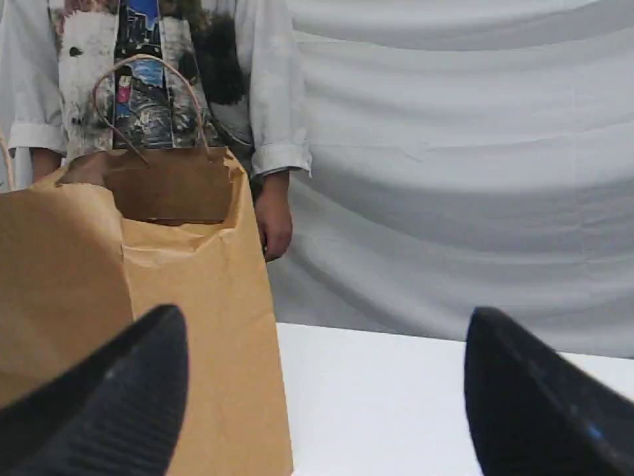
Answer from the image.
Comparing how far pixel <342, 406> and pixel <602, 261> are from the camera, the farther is pixel <602, 261>.
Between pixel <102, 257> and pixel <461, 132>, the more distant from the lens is pixel <461, 132>.
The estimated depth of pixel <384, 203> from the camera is 1239 millimeters.
